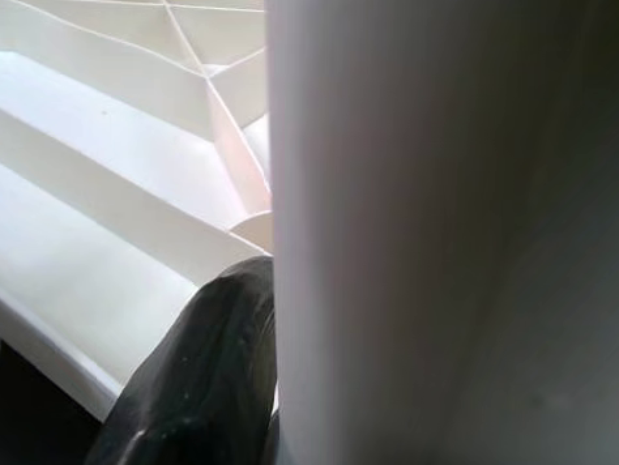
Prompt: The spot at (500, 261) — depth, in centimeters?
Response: 5.1 centimeters

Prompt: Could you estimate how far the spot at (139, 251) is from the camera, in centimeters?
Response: 16.4 centimeters

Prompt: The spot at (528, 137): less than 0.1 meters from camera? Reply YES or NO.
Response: YES

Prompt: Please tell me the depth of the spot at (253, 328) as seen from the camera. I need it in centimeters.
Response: 6.8 centimeters

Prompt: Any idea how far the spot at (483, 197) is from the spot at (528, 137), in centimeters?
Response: 0.7 centimeters

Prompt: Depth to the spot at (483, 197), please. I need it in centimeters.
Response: 4.8 centimeters

